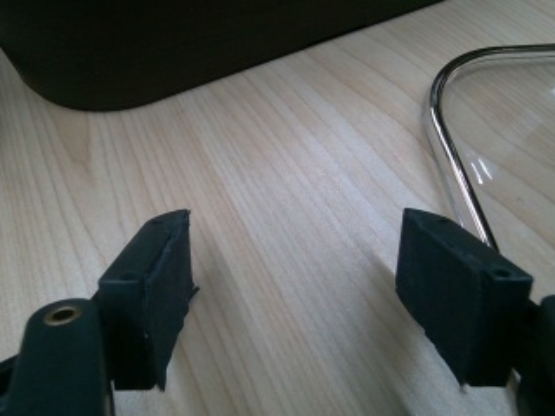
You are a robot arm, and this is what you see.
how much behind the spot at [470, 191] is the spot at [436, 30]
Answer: around 0.047 m
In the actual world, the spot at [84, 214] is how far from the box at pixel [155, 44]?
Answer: around 0.060 m
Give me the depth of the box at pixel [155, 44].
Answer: around 0.122 m
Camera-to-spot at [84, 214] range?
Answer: around 0.117 m
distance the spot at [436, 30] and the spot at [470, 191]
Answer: around 0.088 m
